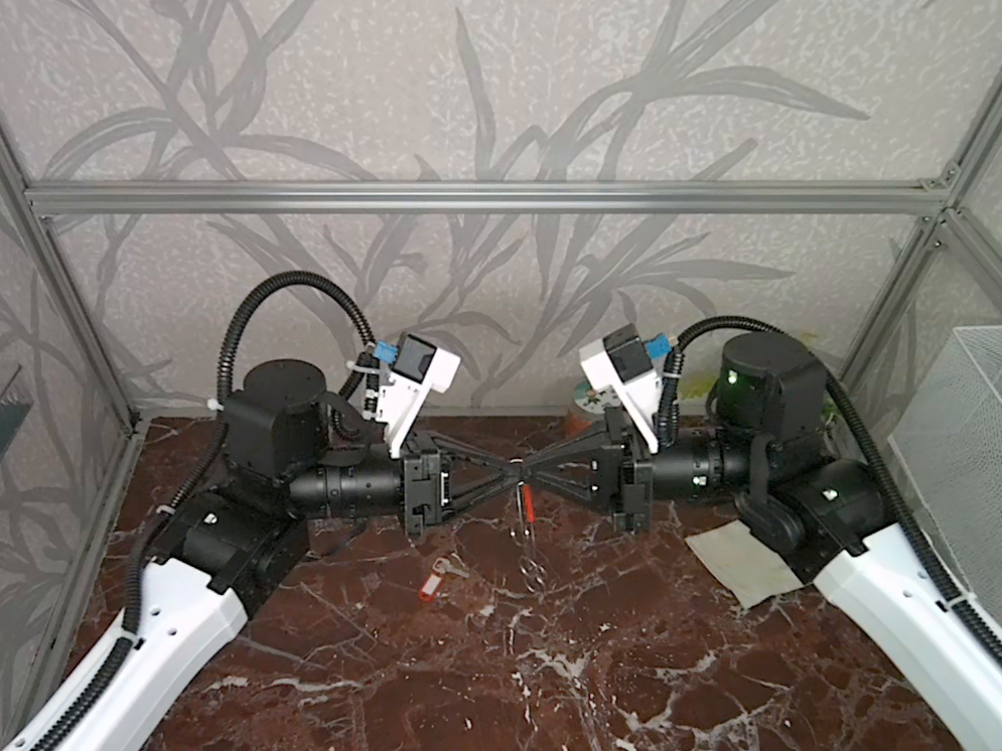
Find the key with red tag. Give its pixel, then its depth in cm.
(441, 568), 105.0 cm
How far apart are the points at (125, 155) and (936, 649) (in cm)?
100.5
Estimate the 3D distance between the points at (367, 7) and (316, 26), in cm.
6.2
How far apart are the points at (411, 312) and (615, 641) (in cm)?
57.0
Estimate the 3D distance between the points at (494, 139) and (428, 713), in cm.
72.4
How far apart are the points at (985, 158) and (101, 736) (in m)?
1.134
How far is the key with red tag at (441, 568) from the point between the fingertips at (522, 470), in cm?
46.2
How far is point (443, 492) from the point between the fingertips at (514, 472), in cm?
6.4
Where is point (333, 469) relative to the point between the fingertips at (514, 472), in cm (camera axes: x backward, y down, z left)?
4.9, -0.2, 14.0
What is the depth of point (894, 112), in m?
0.910
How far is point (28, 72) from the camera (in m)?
0.866
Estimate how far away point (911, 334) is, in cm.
109.3
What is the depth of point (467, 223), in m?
1.031
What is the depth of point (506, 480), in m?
0.599
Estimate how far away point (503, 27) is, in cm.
84.2
